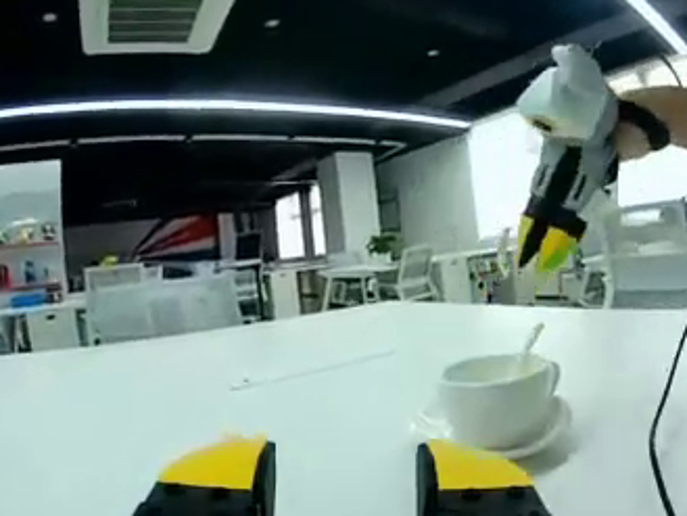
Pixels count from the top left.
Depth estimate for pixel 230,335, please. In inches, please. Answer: 43.5
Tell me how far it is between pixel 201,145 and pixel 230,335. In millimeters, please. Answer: 4997
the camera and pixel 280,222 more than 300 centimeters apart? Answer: yes
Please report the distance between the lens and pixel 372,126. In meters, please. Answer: 5.865
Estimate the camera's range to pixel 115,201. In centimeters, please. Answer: 521.4
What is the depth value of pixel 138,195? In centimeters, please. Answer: 536.3
